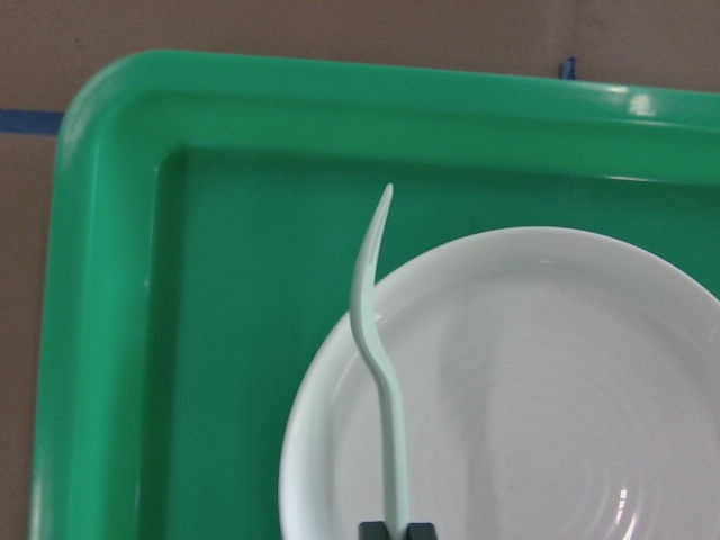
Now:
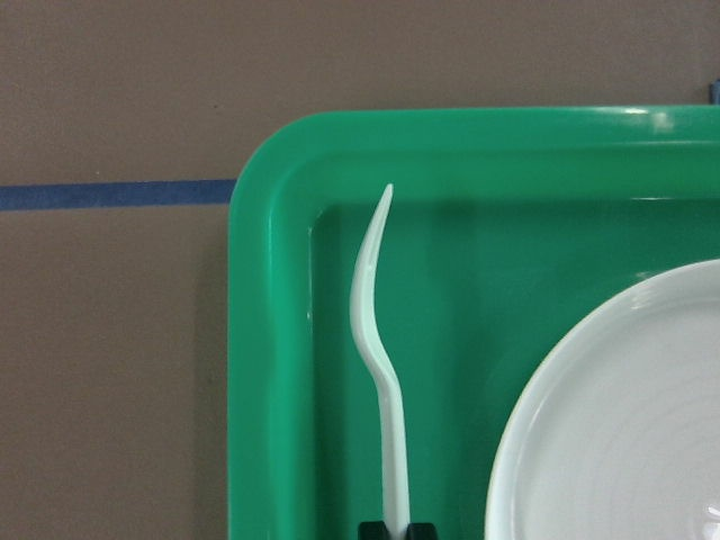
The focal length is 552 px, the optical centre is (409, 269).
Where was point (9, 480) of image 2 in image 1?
out of view
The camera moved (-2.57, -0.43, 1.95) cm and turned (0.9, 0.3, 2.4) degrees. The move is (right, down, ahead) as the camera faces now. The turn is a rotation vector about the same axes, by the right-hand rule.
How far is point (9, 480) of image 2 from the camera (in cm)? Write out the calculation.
In image 1: out of view, so can't triangulate
Estimated depth ~ 19.9 cm
